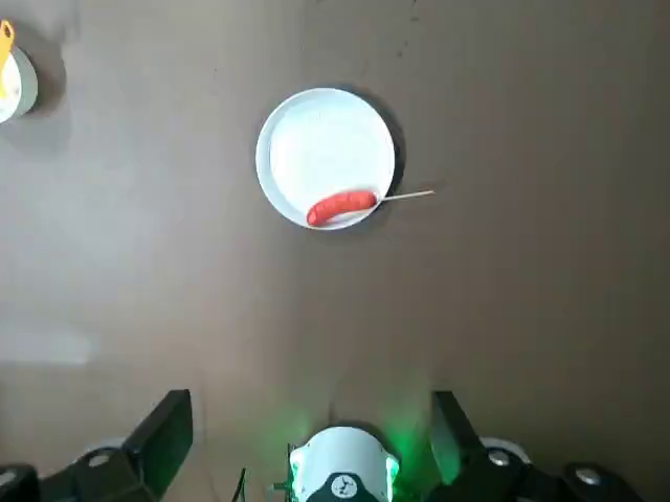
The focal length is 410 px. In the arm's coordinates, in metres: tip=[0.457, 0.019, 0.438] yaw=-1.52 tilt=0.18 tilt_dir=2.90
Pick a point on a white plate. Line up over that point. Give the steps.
White plate: at (325, 145)
Going straight down, the gripper lands at: (346, 208)
Gap right in the image: about -0.029 m
Gap up in the image: about 0.081 m
Image right, in the arm's axes = (cos(yaw), sin(yaw)) = (cos(-1.52), sin(-1.52)) = (0.051, -0.999)
Image up, in the arm's axes = (-sin(yaw), cos(yaw)) = (0.999, 0.051)
Move = gap right * image right + gap up * image up = -0.029 * (0.051, -0.999) + 0.081 * (0.999, 0.051) = (0.079, 0.033) m
New position = tip + move = (0.457, 0.019) + (0.079, 0.033) = (0.536, 0.052) m
Distance to move = sqrt(0.079^2 + 0.033^2) = 0.086 m
Already lined up (within 0.02 m)? 0.086 >= 0.02, so no
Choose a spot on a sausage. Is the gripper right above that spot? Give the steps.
Sausage: at (342, 203)
Going straight down, the gripper lands at: (346, 208)
Gap right in the image: about -0.005 m
Gap up in the image: about 0.006 m
Image right, in the arm's axes = (cos(yaw), sin(yaw)) = (cos(-1.52), sin(-1.52)) = (0.051, -0.999)
Image up, in the arm's axes = (-sin(yaw), cos(yaw)) = (0.999, 0.051)
Move = gap right * image right + gap up * image up = -0.005 * (0.051, -0.999) + 0.006 * (0.999, 0.051) = (0.006, 0.005) m
New position = tip + move = (0.457, 0.019) + (0.006, 0.005) = (0.463, 0.024) m
Distance to move = sqrt(0.006^2 + 0.005^2) = 0.008 m
Lined up (within 0.02 m)? 0.008 < 0.02, so yes
